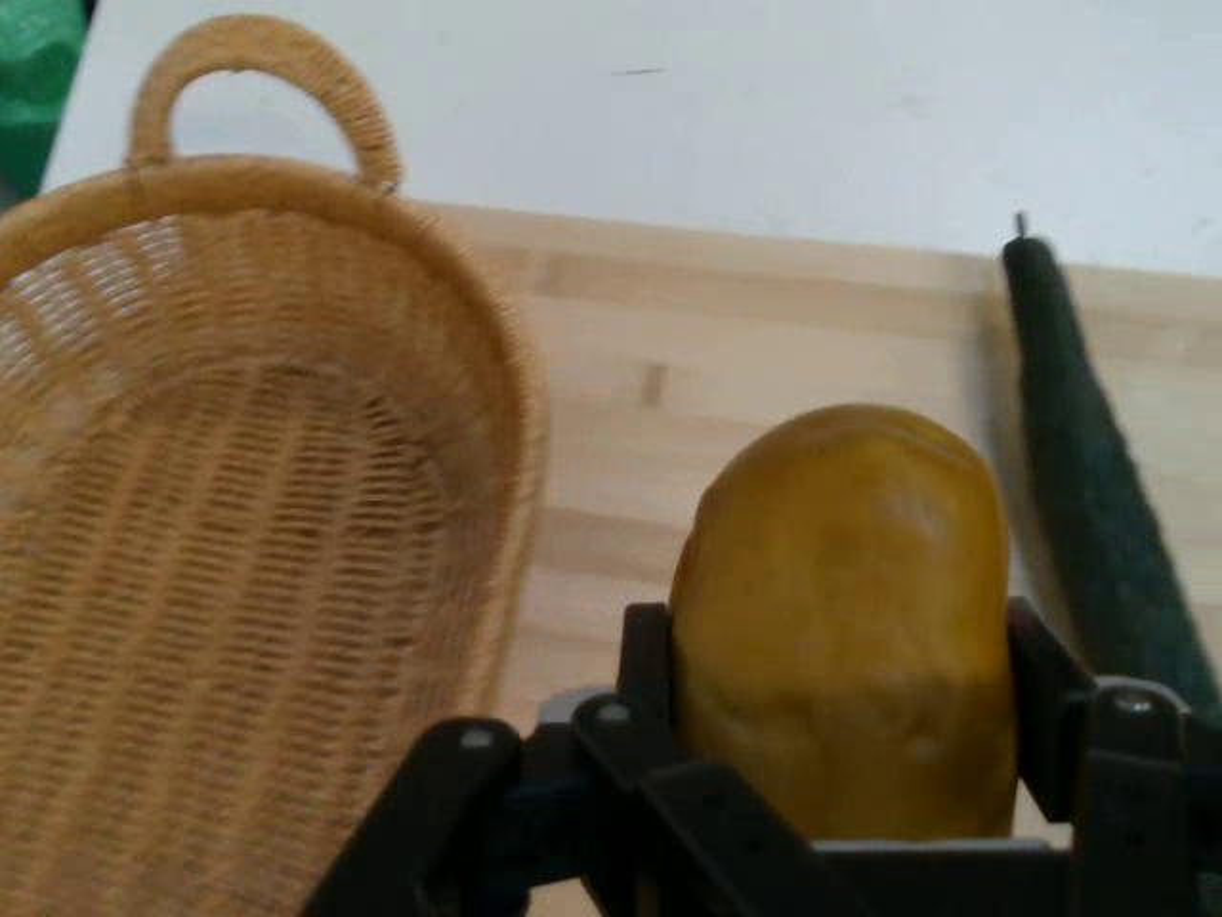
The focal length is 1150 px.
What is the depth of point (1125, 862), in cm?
10.1
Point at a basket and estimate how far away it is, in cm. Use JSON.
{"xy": [249, 574], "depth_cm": 42.5}
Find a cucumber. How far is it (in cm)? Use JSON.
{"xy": [1098, 497], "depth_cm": 37.4}
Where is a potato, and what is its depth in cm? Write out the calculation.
Position in the image: (842, 610)
Edges: (672, 631), (1006, 617)
Size in pixels = sqrt((1006 - 672)**2 + (631 - 617)**2) = 334 px
Actual size ~ 4.7 cm
Depth = focal length * actual size / size in pixels = 1150 * 4.7 / 334 = 16.2 cm
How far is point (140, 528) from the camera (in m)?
0.44
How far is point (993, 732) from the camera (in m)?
0.16
